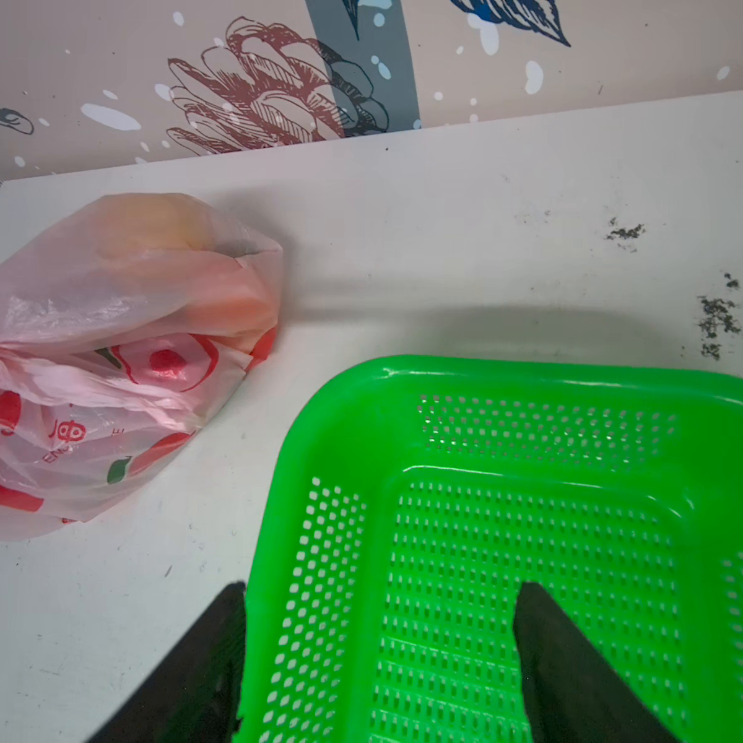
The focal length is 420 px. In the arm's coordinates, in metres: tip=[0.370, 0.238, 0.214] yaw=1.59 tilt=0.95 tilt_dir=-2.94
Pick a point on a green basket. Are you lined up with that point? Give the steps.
Green basket: pixel (704, 522)
Spot straight below the gripper: (459, 597)
Gap right in the image ~ 0.144 m
Gap up in the image ~ 0.037 m
Image right, in the arm's axes = (cos(yaw), sin(yaw)) = (cos(1.59), sin(1.59)) = (-0.019, 1.000)
Image up, in the arm's axes = (-sin(yaw), cos(yaw)) = (-1.000, -0.019)
Move = gap right * image right + gap up * image up = 0.144 * (-0.019, 1.000) + 0.037 * (-1.000, -0.019) = (-0.040, 0.143) m
Target = tip + move = (0.370, 0.238) + (-0.040, 0.143) = (0.330, 0.381) m
Length of the move = sqrt((-0.040)**2 + 0.143**2) = 0.148 m
Lined up (within 0.02 m)? 0.148 >= 0.02, so no
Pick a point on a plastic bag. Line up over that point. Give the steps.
Plastic bag: pixel (77, 357)
Spot straight below the gripper: (459, 597)
Gap right in the image ~ -0.211 m
Gap up in the image ~ 0.122 m
Image right, in the arm's axes = (cos(yaw), sin(yaw)) = (cos(1.59), sin(1.59)) = (-0.019, 1.000)
Image up, in the arm's axes = (-sin(yaw), cos(yaw)) = (-1.000, -0.019)
Move = gap right * image right + gap up * image up = -0.211 * (-0.019, 1.000) + 0.122 * (-1.000, -0.019) = (-0.118, -0.213) m
Target = tip + move = (0.370, 0.238) + (-0.118, -0.213) = (0.252, 0.025) m
Length of the move = sqrt((-0.118)**2 + (-0.213)**2) = 0.244 m
Lined up before moving (within 0.02 m)? 0.244 >= 0.02, so no
